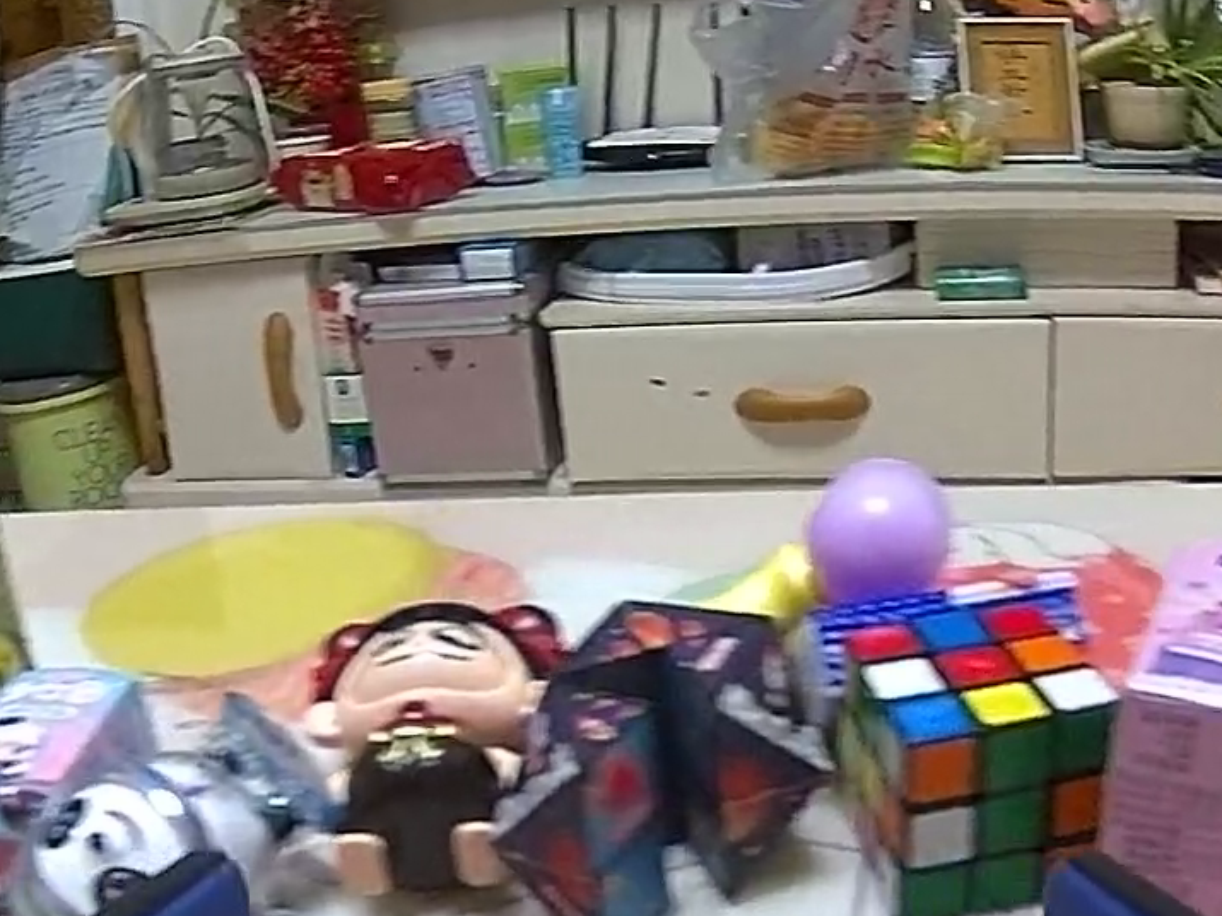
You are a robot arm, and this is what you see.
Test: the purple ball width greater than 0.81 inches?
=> Yes.
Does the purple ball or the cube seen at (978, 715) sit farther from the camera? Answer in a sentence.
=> From the camera's viewpoint, the farther of the purple ball and the cube seen at (978, 715) is the purple ball.
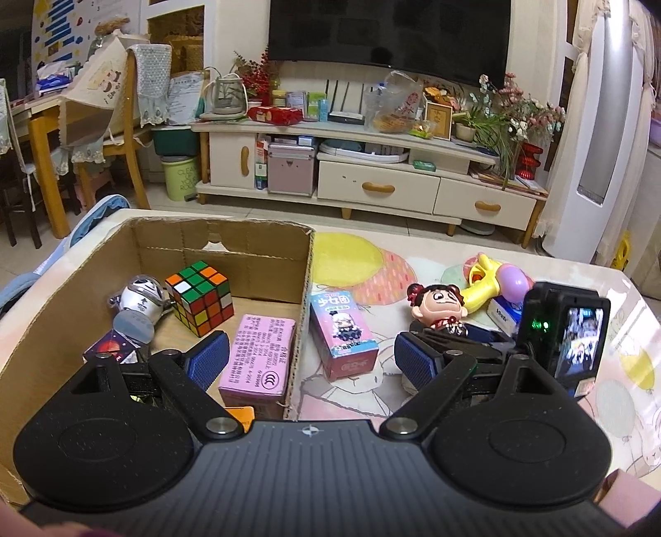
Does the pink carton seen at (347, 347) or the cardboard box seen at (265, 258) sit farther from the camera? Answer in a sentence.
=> From the camera's viewpoint, the farther of the pink carton seen at (347, 347) and the cardboard box seen at (265, 258) is the cardboard box.
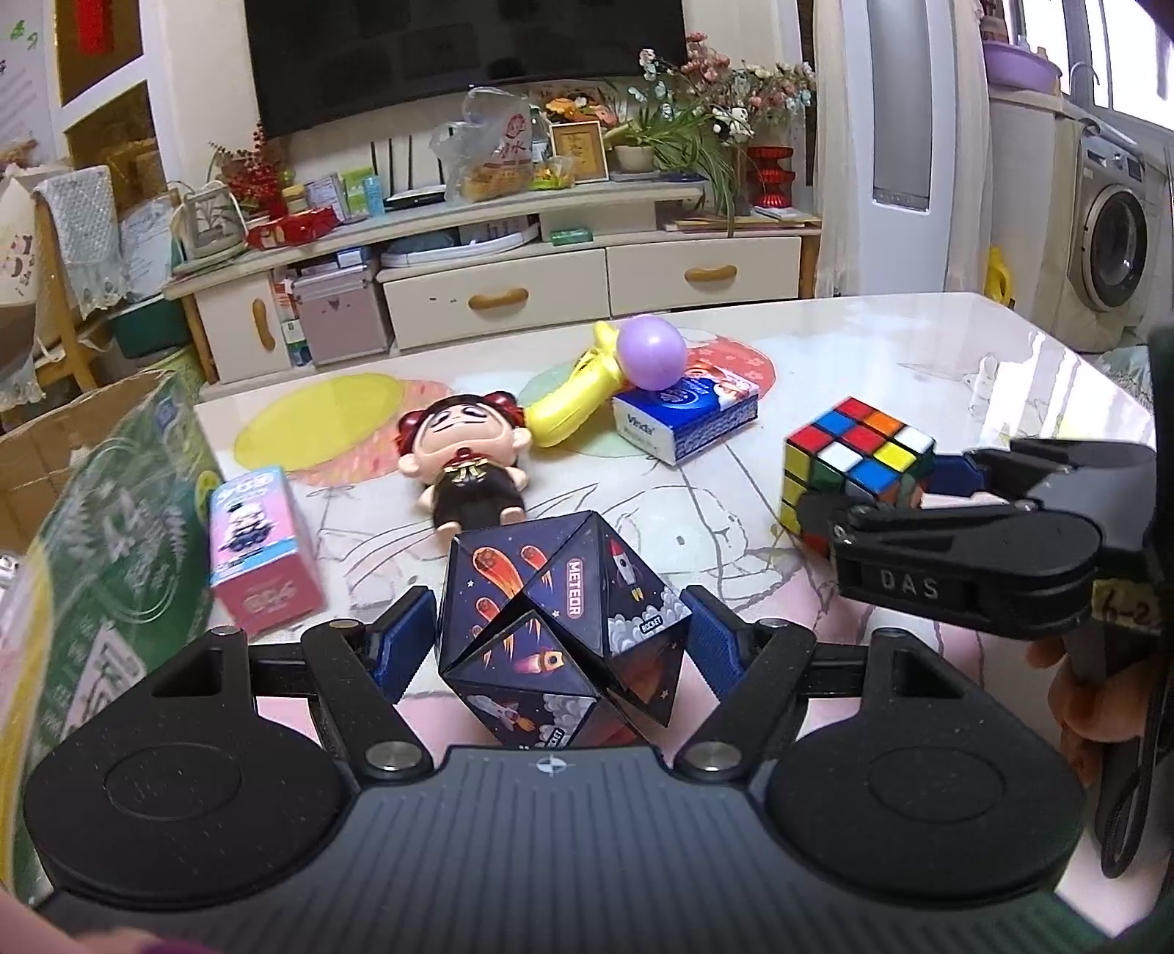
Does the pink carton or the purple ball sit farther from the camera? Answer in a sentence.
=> From the camera's viewpoint, the farther of the pink carton and the purple ball is the purple ball.
